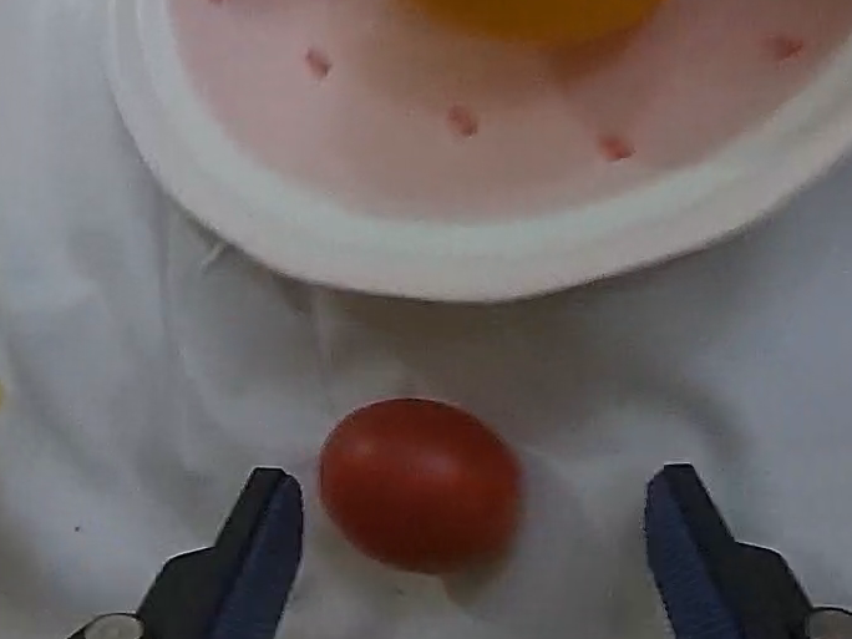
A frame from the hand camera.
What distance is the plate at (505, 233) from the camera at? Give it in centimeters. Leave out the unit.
12.6
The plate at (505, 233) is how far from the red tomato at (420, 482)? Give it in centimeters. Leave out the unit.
4.5
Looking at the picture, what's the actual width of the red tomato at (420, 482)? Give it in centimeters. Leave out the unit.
3.8
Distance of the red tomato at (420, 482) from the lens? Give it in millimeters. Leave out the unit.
129
